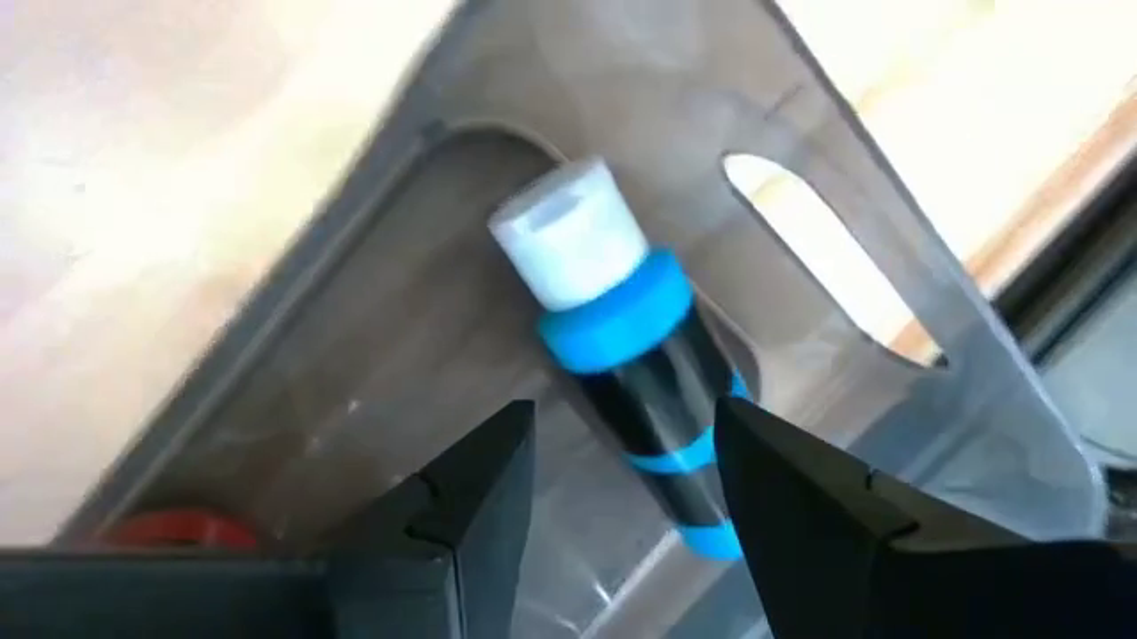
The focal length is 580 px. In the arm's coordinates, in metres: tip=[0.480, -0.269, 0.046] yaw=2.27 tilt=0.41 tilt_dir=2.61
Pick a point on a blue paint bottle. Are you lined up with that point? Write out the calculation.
Blue paint bottle: at (613, 329)
Going straight down, the gripper lands at: (611, 398)
Error right in the image ≈ 0.000 m
Error up in the image ≈ 0.016 m
Image right, in the arm's axes = (cos(yaw), sin(yaw)) = (cos(2.27), sin(2.27)) = (-0.644, 0.765)
Image up, in the arm's axes = (-sin(yaw), cos(yaw)) = (-0.765, -0.644)
Move = error right · image right + error up · image up = 0.000 · (-0.644, 0.765) + 0.016 · (-0.765, -0.644) = (-0.012, -0.010) m
Goal = tip + move = (0.480, -0.269) + (-0.012, -0.010) = (0.468, -0.279) m
Length of the move = √((-0.012)² + (-0.010)²) = 0.016 m
Lined up (within 0.02 m)? 0.016 < 0.02, so yes
